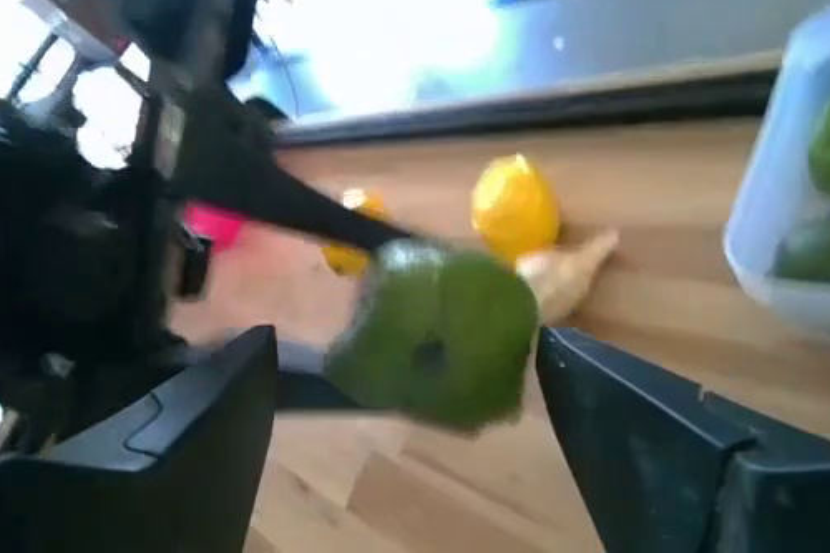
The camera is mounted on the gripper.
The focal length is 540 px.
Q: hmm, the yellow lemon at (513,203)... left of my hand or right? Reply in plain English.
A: In the photo, the yellow lemon at (513,203) is found to the right of the gripper.
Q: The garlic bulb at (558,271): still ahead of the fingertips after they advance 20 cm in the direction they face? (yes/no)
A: No
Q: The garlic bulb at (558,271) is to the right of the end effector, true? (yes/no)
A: Yes
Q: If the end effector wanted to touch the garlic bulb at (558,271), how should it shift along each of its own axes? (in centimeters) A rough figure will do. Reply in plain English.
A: Measured from the fingertips in the tool frame, the garlic bulb at (558,271) lies 9 cm right, 5 cm down and 16 cm forward.
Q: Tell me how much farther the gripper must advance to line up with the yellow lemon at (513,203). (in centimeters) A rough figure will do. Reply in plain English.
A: Along the tool axis, the yellow lemon at (513,203) sits beyond the tool tip by 20 cm.
